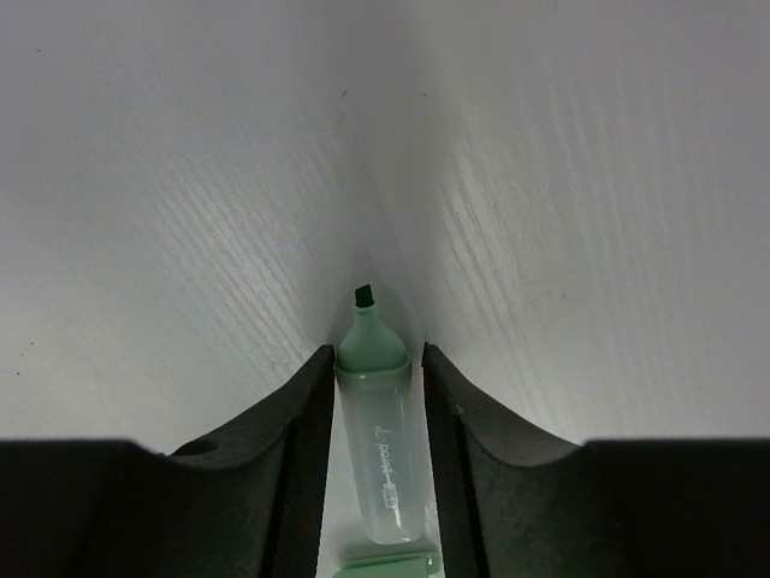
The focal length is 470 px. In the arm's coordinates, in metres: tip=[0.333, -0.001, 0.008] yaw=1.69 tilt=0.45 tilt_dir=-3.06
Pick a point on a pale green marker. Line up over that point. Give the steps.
Pale green marker: pixel (373, 358)
Spot straight below the gripper: (376, 355)
Gap right in the image ≈ -0.002 m
Gap up in the image ≈ 0.003 m
Image right, in the arm's axes = (cos(yaw), sin(yaw)) = (cos(1.69), sin(1.69)) = (-0.119, 0.993)
Image up, in the arm's axes = (-sin(yaw), cos(yaw)) = (-0.993, -0.119)
Move = gap right × image right + gap up × image up = -0.002 × (-0.119, 0.993) + 0.003 × (-0.993, -0.119) = (-0.003, -0.002) m
New position = tip + move = (0.333, -0.001) + (-0.003, -0.002) = (0.330, -0.003) m
Length of the move = √((-0.003)² + (-0.002)²) = 0.004 m
Already lined up (within 0.02 m)? 0.004 < 0.02, so yes
